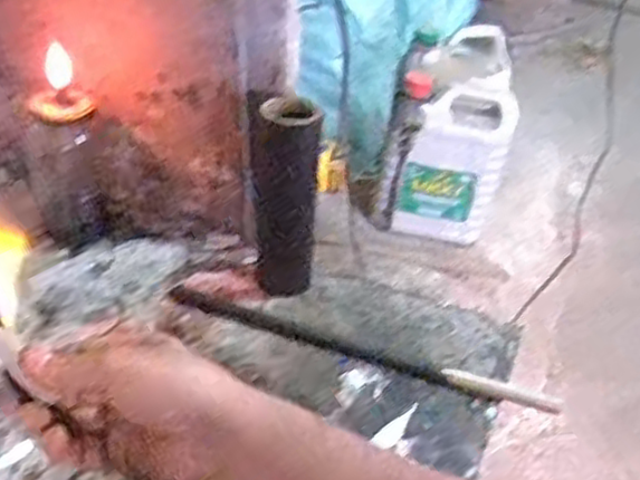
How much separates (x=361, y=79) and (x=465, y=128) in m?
0.233

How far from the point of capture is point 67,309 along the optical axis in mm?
702

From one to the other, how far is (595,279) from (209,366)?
1.120 metres

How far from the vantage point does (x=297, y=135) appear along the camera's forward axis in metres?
0.696

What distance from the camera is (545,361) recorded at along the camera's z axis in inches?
45.93

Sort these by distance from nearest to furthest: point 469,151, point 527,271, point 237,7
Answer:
1. point 237,7
2. point 469,151
3. point 527,271

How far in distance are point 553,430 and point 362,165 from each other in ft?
1.686

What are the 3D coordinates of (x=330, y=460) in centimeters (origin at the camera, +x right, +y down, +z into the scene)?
(0.5, 10.9, 38.2)

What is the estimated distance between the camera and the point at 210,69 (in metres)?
0.717

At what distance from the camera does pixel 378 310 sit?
28.85 inches

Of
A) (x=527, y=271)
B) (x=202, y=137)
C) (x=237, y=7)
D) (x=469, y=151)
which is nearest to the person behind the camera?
(x=237, y=7)

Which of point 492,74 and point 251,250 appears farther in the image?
point 492,74

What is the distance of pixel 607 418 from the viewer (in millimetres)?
1150

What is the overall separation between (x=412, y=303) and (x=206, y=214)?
0.222m

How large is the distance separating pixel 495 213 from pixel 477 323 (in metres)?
0.490

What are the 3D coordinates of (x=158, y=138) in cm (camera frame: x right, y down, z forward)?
(-15.5, -9.6, 77.7)

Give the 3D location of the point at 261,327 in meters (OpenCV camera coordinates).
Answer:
(-0.051, 0.079, 0.699)

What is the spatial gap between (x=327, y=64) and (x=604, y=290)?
624 mm

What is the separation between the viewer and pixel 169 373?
15.67 inches

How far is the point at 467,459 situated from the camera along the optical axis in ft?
1.937

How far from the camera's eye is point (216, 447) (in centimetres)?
39.3

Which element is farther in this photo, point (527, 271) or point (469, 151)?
point (527, 271)

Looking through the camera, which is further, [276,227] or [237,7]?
[276,227]
